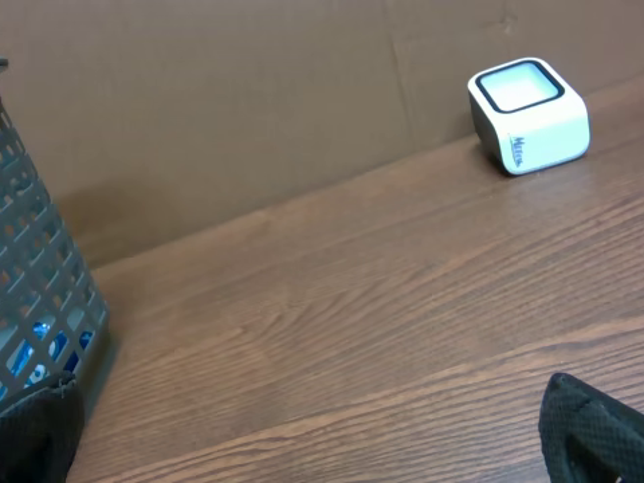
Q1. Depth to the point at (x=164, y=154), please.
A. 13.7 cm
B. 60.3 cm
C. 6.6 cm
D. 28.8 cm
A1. B.

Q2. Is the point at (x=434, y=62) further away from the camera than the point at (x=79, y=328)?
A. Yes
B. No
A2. A.

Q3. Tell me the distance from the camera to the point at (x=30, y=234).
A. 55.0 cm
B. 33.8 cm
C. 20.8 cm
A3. B.

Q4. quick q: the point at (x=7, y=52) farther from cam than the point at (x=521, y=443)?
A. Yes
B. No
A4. A.

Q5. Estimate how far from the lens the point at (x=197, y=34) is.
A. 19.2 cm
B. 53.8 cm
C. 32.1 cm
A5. B.

